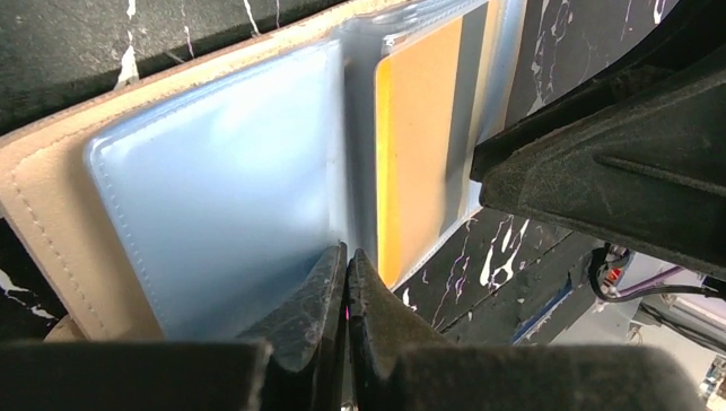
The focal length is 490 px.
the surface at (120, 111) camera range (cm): 8.7
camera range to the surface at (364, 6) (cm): 11.8
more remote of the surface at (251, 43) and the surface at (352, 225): surface at (352, 225)
